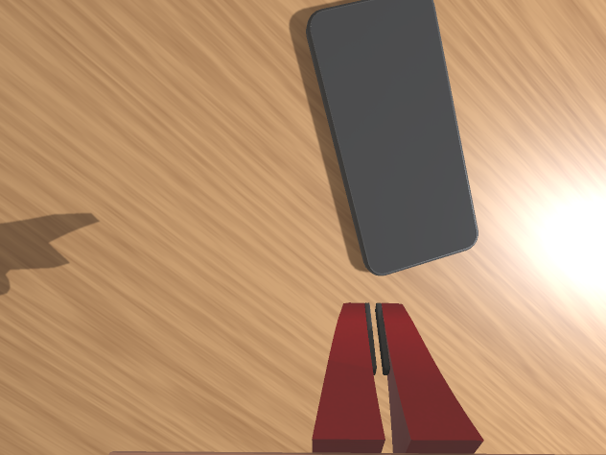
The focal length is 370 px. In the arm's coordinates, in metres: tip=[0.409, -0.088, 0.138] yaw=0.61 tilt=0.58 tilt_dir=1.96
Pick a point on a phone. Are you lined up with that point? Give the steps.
Phone: at (394, 129)
Where the gripper would land: (329, 250)
Gap right in the picture ~ 0.035 m
Gap up in the picture ~ 0.069 m
Picture right, in the arm's axes = (cos(yaw), sin(yaw)) = (cos(0.61), sin(0.61)) = (0.820, 0.573)
Picture up, in the arm's axes = (-sin(yaw), cos(yaw)) = (-0.573, 0.820)
Move = gap right * picture right + gap up * picture up = 0.035 * (0.820, 0.573) + 0.069 * (-0.573, 0.820) = (-0.011, 0.077) m
New position = tip + move = (0.409, -0.088) + (-0.011, 0.077) = (0.398, -0.011) m
Length of the move = sqrt((-0.011)**2 + 0.077**2) = 0.078 m
Lined up (within 0.02 m)? 0.078 >= 0.02, so no
